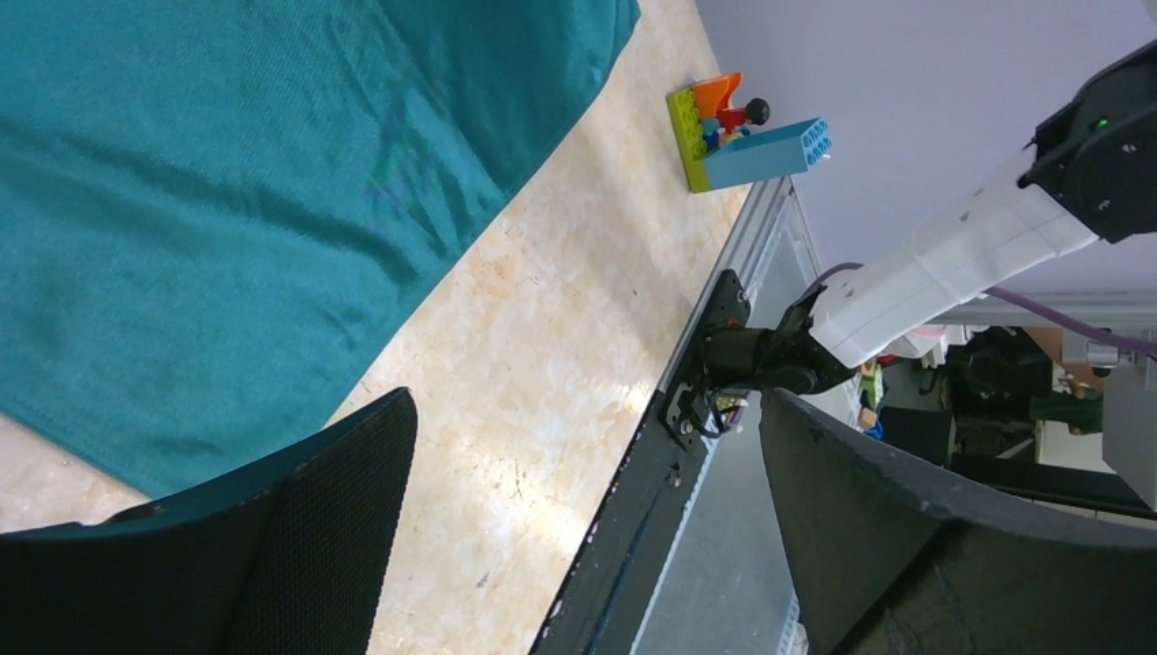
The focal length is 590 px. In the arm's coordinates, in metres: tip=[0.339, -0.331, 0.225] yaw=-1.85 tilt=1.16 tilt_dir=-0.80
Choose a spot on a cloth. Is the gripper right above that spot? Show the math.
Cloth: pixel (266, 153)
Where the gripper would land: (269, 380)
Offset right in the picture ~ -0.006 m
Offset up in the picture ~ 0.109 m
Picture right, in the arm's axes = (cos(yaw), sin(yaw)) = (cos(-1.85), sin(-1.85)) = (-0.276, -0.961)
Picture up, in the arm's axes = (-sin(yaw), cos(yaw)) = (0.961, -0.276)
Move = offset right * picture right + offset up * picture up = -0.006 * (-0.276, -0.961) + 0.109 * (0.961, -0.276) = (0.106, -0.024) m
Target = tip + move = (0.339, -0.331) + (0.106, -0.024) = (0.445, -0.355) m
Distance to move = sqrt(0.106**2 + (-0.024)**2) = 0.109 m
Lined up (within 0.02 m)? 0.109 >= 0.02, so no
